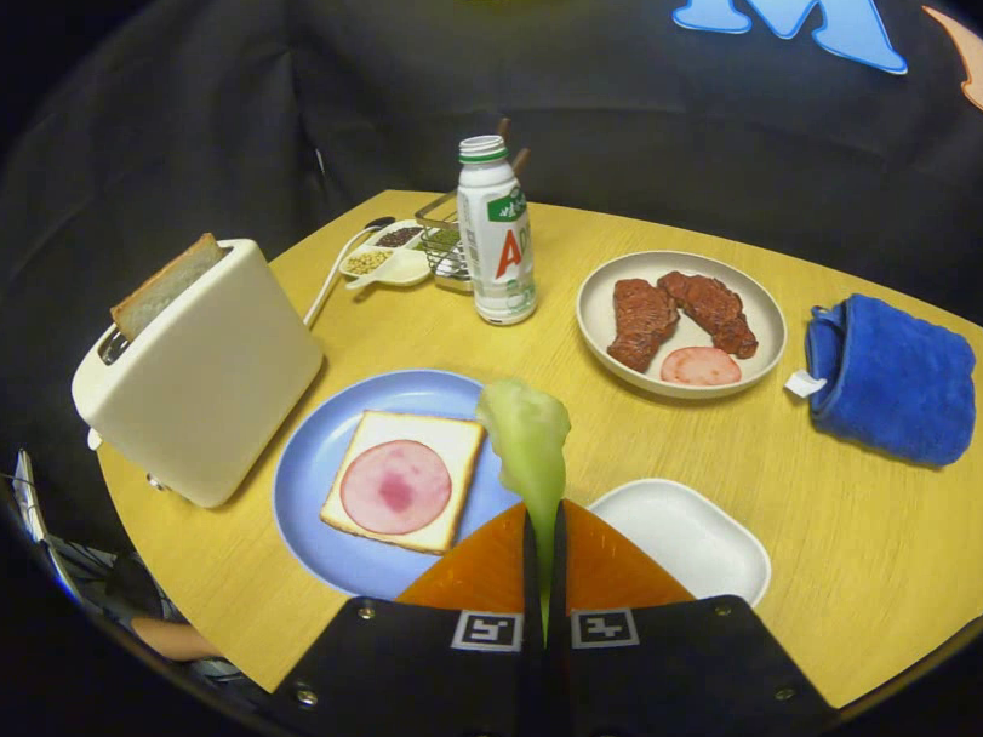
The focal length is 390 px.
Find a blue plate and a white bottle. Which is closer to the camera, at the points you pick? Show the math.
Blue plate: at (366, 567), depth ≈ 19.8 cm
White bottle: at (490, 200), depth ≈ 29.8 cm
Depths: 19.8 < 29.8
Answer: blue plate
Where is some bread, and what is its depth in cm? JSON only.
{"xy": [410, 449], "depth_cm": 25.3}
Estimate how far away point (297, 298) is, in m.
0.463
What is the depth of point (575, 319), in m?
0.396
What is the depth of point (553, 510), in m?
0.134
